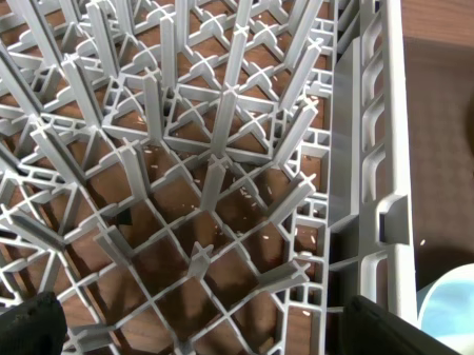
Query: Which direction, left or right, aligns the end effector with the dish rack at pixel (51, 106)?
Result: left
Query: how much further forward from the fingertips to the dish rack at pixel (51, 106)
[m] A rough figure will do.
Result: 0.22
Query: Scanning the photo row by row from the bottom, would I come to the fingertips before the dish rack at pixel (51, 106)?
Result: yes
